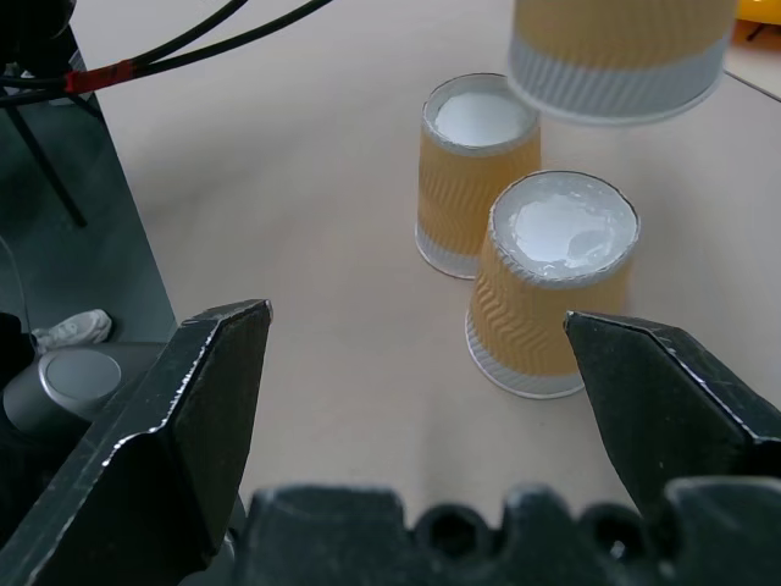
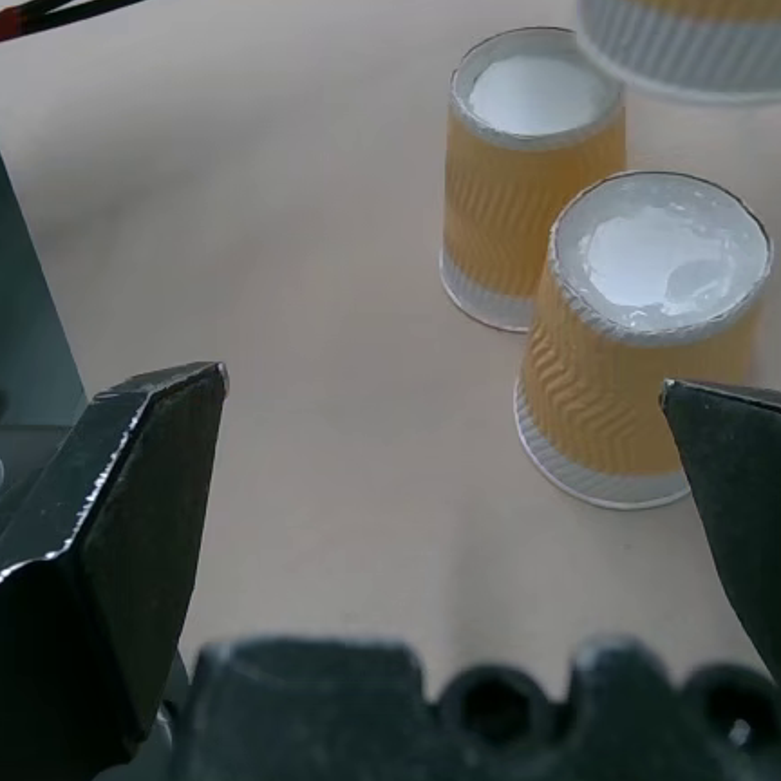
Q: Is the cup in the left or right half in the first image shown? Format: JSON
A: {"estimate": "right"}
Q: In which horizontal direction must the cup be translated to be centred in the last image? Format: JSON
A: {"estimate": "left"}
